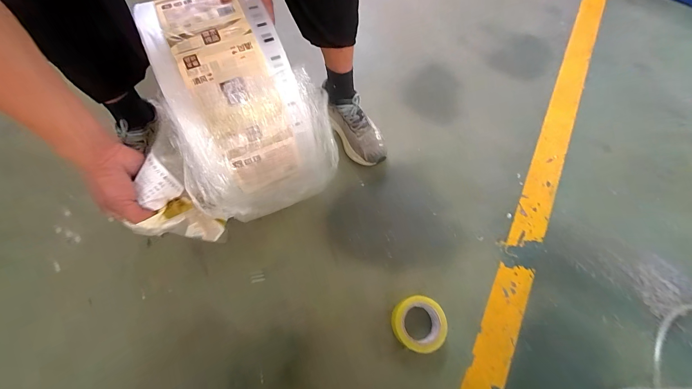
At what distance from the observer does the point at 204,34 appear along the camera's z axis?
0.435m

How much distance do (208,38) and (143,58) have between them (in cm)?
28.4

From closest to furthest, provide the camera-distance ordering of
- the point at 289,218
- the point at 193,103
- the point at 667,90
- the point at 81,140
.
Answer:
the point at 81,140, the point at 193,103, the point at 289,218, the point at 667,90

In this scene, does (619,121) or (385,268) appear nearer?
(385,268)

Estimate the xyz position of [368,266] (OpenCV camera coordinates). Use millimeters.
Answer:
(55, 173, 714)

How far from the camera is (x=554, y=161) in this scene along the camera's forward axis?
83.5 centimetres

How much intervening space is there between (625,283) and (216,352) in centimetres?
96.3

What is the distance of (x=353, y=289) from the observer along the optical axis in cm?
69.7

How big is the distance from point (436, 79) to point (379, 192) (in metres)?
0.474

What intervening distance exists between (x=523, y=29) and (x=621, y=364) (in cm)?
106.4

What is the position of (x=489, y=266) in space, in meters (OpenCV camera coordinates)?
(0.348, 0.176, 0.722)

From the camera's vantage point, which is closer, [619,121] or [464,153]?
[464,153]

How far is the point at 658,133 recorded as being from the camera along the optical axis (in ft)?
3.044

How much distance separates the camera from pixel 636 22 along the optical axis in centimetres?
107.8

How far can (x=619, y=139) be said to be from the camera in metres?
0.985

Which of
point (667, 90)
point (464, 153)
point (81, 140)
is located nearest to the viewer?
point (81, 140)

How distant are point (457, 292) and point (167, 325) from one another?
65.3 centimetres

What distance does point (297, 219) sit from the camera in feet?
2.501

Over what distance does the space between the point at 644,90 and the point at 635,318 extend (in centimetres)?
77.8

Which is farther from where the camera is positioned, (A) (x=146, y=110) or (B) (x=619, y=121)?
(B) (x=619, y=121)

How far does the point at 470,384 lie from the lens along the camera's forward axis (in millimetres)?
628

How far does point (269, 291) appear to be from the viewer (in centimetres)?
69.0

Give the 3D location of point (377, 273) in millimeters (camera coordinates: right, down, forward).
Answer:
(74, 188, 708)
